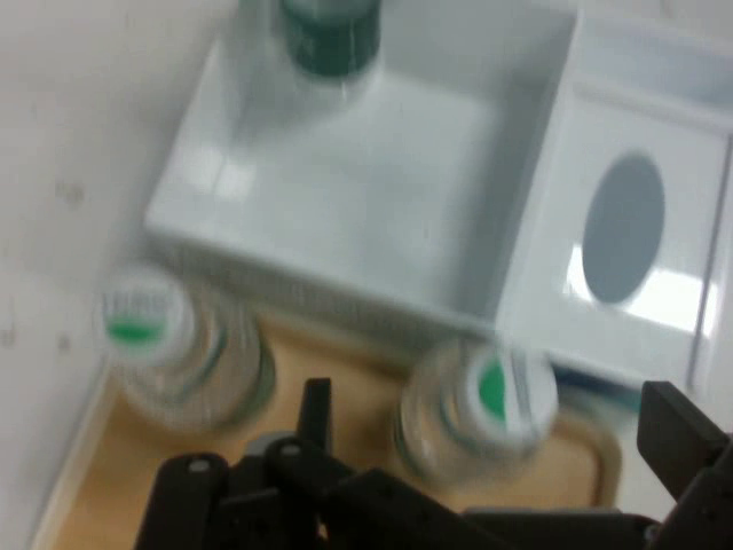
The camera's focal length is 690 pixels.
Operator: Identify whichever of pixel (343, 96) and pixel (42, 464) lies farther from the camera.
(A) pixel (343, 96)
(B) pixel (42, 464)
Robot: (A) pixel (343, 96)
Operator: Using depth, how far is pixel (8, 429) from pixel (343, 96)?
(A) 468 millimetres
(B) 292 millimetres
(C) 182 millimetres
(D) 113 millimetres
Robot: (B) 292 millimetres
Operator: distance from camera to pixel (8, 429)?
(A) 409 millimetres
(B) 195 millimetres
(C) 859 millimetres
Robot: (A) 409 millimetres
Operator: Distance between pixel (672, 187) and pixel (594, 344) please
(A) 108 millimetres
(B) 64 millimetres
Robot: (A) 108 millimetres
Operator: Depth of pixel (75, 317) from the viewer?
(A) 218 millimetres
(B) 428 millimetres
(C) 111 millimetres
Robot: (B) 428 millimetres
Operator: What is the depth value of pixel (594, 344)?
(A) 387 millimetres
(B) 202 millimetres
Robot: (A) 387 millimetres
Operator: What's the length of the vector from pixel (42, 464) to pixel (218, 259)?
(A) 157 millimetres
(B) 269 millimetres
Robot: (A) 157 millimetres
